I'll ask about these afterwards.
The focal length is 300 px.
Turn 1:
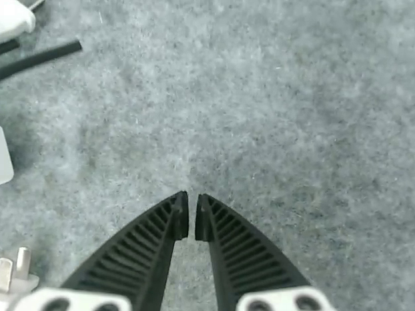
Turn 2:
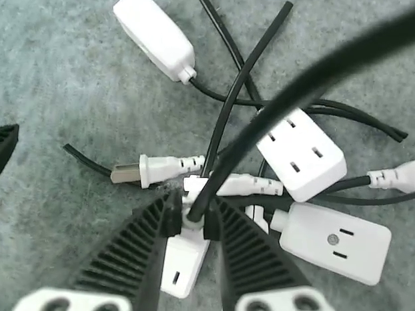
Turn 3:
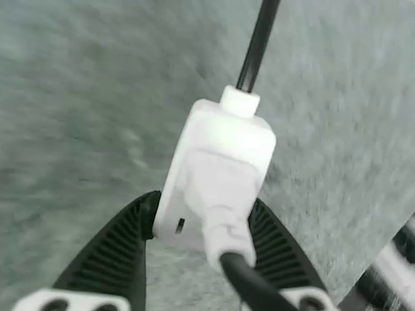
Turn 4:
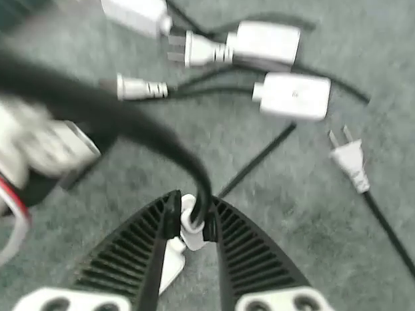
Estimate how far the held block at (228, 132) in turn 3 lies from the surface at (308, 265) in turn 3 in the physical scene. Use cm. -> 4.7cm
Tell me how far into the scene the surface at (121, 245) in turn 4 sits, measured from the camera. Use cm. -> 9.5cm
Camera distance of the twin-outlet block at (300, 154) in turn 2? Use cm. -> 13.5cm
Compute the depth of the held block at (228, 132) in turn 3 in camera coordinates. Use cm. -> 10.2cm
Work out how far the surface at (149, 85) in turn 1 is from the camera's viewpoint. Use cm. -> 17.0cm
